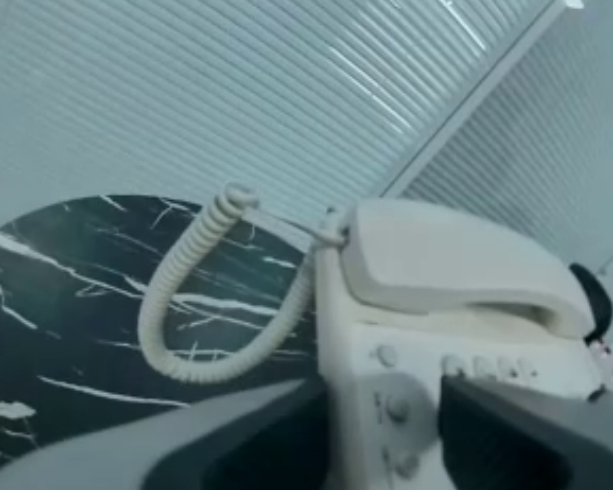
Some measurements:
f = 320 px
From the camera's point of view, how much farther is the spot at <442, 98> than the handset at <457, 264>?
53.2cm
Give me the depth of the spot at <200, 9>.
51.8cm
I need the actual distance from the spot at <187, 355> to the handset at <457, 264>, not the on-screen one.
45.9cm
Along the viewing direction, how far away is the spot at <537, 317>?
12.4cm
From the camera's point of view, which is nearer: the spot at <208, 141> or the spot at <187, 355>?
the spot at <187, 355>
